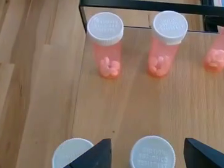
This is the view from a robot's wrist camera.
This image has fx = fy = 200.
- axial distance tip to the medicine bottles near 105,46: 64 mm
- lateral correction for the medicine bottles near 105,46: Left
